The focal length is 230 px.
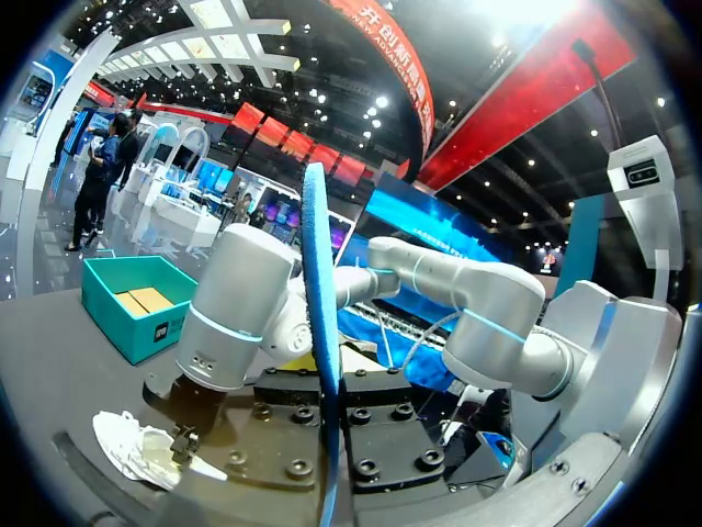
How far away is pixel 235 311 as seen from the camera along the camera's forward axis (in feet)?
0.69

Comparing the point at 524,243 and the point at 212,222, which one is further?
the point at 524,243

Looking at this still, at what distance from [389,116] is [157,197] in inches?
223.28

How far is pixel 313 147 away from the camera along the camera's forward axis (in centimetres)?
640.8

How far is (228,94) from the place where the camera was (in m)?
5.27

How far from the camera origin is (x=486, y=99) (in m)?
2.52

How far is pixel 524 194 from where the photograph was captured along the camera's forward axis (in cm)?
455.0

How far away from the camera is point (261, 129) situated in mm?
6111

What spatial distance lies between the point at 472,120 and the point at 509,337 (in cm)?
445.9

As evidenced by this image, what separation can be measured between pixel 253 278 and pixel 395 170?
697.4cm

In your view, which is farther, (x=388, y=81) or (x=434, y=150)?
(x=434, y=150)

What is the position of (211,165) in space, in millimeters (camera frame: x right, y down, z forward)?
(-3719, -2748, 5369)

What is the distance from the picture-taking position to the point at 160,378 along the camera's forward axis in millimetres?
374

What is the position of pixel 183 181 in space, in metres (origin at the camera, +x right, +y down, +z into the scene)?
(-3.831, -1.949, 4.377)

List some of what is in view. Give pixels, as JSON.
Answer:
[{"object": "insole", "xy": [319, 273]}]

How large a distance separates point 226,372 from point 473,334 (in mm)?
316

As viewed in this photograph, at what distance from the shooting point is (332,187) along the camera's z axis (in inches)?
256.10

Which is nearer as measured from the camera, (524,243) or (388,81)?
(388,81)
